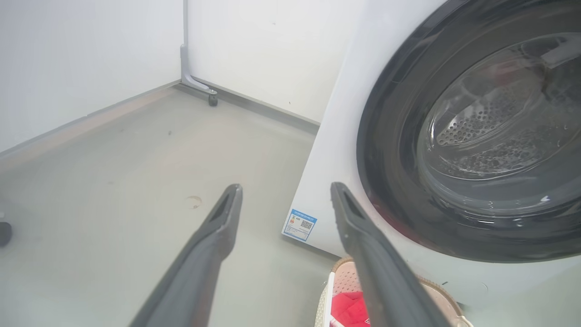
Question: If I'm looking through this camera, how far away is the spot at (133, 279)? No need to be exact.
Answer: approximately 20 in

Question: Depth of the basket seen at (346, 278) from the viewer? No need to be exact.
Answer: approximately 20 in

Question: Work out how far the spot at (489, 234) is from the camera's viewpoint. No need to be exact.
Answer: approximately 16 in

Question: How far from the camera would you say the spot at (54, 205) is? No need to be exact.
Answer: approximately 23 in

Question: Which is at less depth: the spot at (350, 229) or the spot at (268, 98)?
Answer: the spot at (350, 229)

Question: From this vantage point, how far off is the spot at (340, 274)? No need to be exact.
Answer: approximately 19 in

